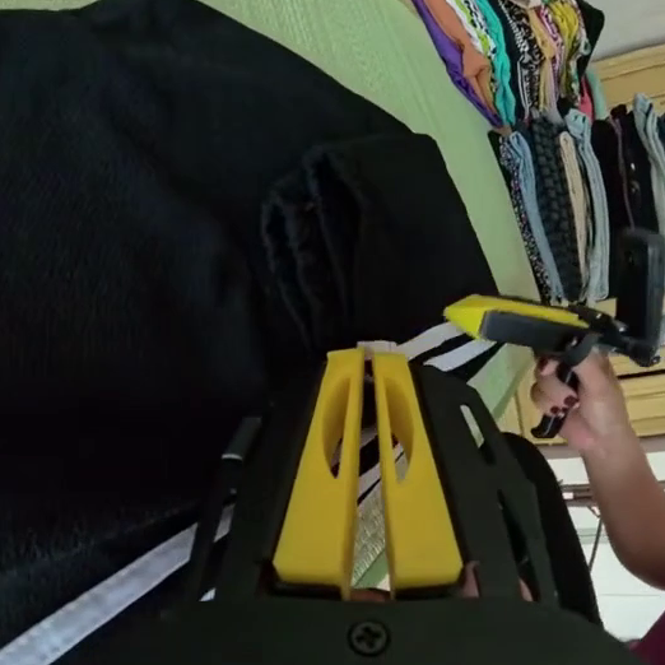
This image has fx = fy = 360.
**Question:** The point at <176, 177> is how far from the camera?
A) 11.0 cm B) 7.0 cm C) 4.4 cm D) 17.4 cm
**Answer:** D

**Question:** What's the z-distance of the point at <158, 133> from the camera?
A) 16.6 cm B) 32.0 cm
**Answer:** A

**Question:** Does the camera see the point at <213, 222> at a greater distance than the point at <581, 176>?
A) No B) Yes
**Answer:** A

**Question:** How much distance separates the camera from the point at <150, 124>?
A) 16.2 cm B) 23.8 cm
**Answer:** A

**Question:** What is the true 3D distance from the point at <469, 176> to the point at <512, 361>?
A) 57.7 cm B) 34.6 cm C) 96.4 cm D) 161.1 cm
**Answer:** B

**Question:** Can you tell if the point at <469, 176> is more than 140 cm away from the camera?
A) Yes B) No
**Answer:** B

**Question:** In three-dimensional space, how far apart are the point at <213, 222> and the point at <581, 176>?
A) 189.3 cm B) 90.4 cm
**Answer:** B

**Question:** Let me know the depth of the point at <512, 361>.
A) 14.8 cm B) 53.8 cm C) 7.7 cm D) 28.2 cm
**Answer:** B

